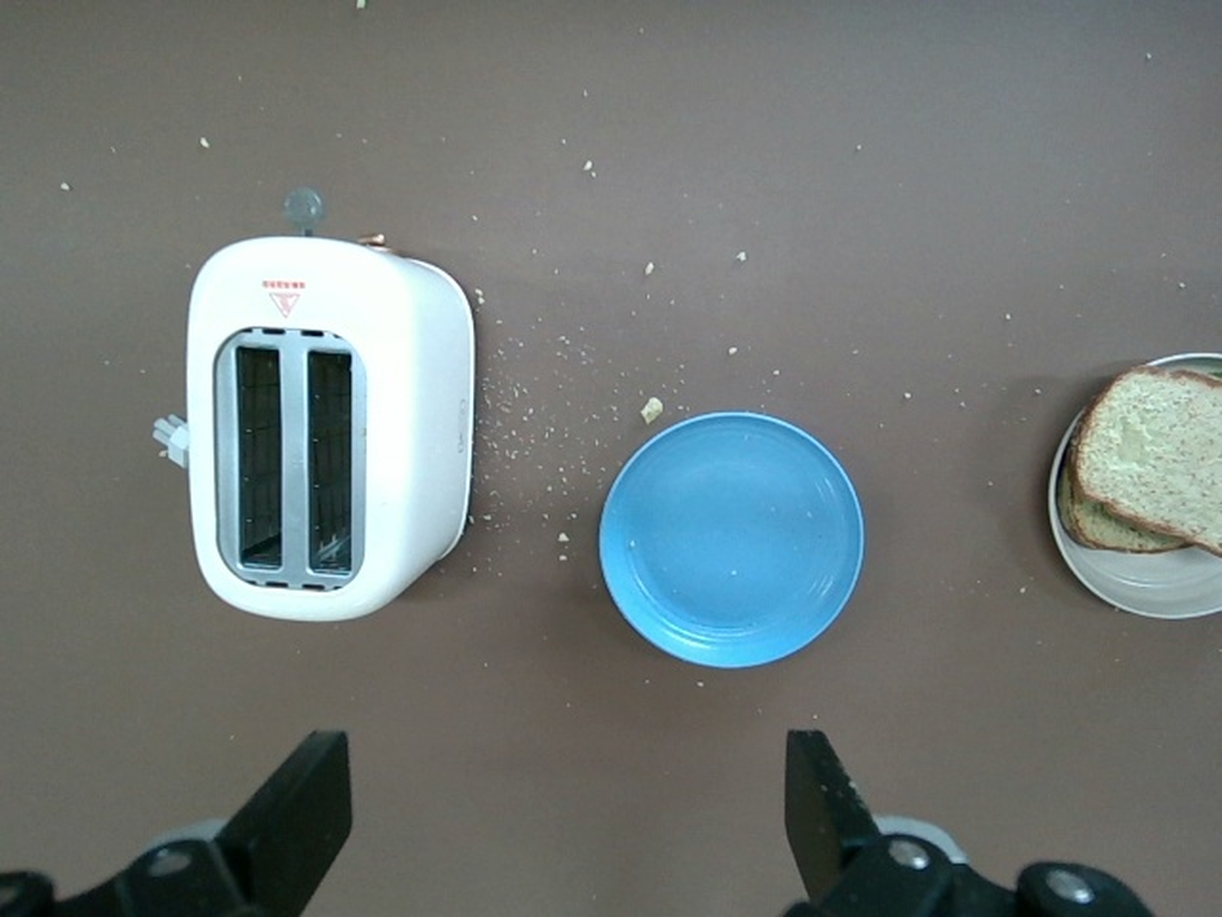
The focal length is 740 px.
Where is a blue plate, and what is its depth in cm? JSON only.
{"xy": [732, 535], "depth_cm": 57.6}
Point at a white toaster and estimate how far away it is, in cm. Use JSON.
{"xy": [325, 444], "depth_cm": 43.9}
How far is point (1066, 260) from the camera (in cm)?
54.0
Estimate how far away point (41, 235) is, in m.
0.56
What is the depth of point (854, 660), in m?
0.59
